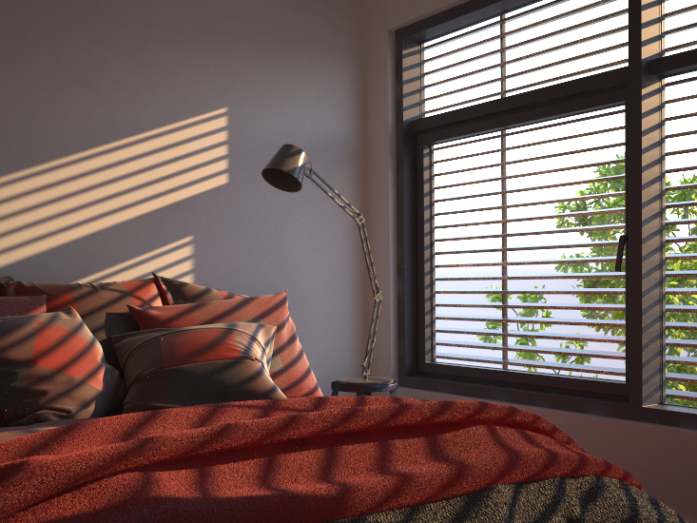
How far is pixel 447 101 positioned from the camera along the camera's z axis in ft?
14.7

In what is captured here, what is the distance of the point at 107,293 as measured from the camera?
3.54 m

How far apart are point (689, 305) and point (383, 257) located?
1.75 meters

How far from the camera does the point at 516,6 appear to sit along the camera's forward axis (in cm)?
409

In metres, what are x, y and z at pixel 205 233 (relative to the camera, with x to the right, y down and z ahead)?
(-0.70, -0.14, 4.15)

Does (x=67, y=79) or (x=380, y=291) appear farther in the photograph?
(x=380, y=291)

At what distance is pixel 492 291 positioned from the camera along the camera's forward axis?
13.8 ft

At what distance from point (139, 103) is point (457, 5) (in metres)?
1.63

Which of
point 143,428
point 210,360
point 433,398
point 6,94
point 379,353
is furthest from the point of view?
point 379,353

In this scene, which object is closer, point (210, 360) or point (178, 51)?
point (210, 360)

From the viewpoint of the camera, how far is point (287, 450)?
212 cm

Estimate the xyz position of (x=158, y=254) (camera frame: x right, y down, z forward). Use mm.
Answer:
(-905, -33, 4001)

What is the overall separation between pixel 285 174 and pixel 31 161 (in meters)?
1.11

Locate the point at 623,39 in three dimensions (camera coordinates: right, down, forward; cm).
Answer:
(116, -93, 361)

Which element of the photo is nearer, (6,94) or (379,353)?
(6,94)

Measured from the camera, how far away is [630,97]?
11.2 feet

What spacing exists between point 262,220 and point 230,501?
268 cm

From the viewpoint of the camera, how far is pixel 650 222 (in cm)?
341

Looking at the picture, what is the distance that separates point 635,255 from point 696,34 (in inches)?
34.7

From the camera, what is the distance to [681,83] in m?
3.39

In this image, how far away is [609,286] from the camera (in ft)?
12.0

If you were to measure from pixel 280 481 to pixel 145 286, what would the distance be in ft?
6.38

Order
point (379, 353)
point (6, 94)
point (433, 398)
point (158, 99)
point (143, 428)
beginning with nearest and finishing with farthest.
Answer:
1. point (143, 428)
2. point (6, 94)
3. point (158, 99)
4. point (433, 398)
5. point (379, 353)
